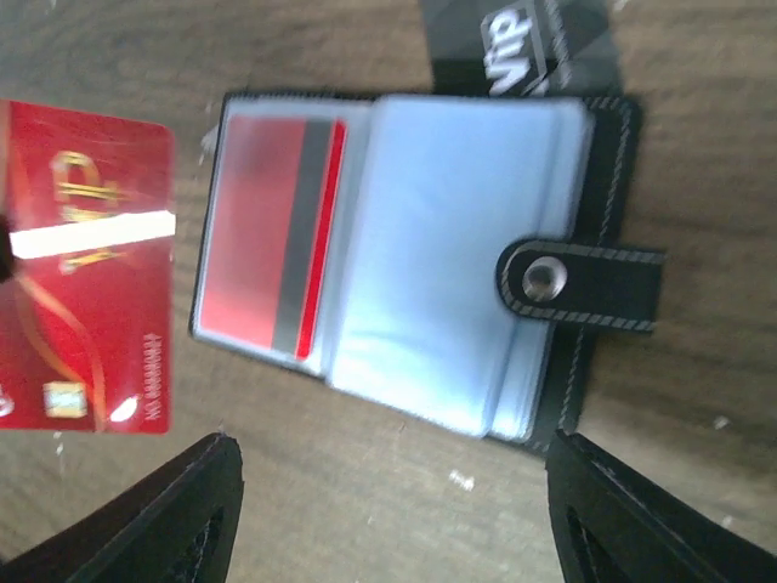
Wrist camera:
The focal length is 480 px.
Input: If a gripper meant to grasp the leftmost of the dark grey VIP card at (492,47) or the red VIP card at (85,203) in the image slipped onto the other one, which did it end up grasping?
(A) the dark grey VIP card
(B) the red VIP card
Output: (A) the dark grey VIP card
Input: If the image were rotated by 180 degrees, would the red VIP card at (85,203) lie to the right or left of the dark grey VIP card at (492,47)?
(A) right
(B) left
Output: (A) right
Input: In image coordinates where y increases downward, which object has the smaller y value: the dark grey VIP card at (492,47) or the red VIP card at (85,203)?
(A) the dark grey VIP card
(B) the red VIP card
Output: (A) the dark grey VIP card
